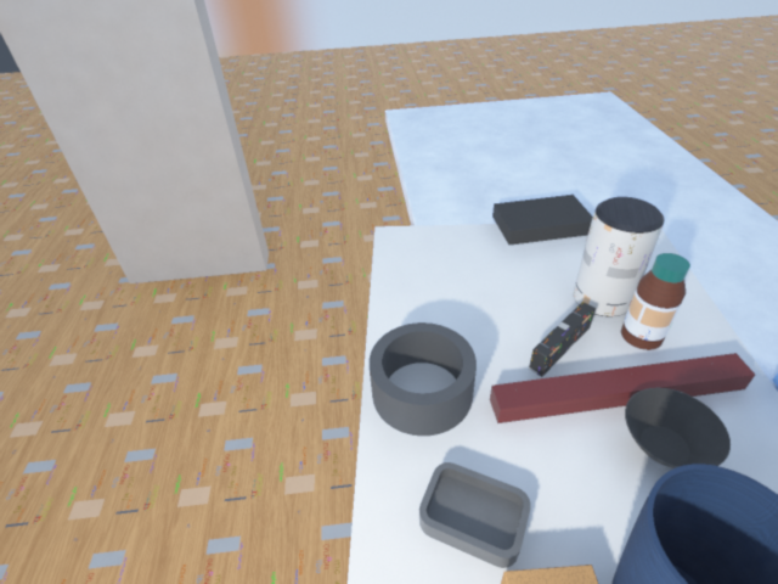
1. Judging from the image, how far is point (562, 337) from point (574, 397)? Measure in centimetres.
around 7 centimetres
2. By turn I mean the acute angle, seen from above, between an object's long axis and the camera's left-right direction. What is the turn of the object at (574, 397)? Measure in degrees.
around 7°
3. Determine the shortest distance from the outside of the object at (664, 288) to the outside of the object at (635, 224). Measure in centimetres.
around 1 centimetre
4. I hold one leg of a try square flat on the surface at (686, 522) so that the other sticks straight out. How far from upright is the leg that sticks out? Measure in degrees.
around 85°
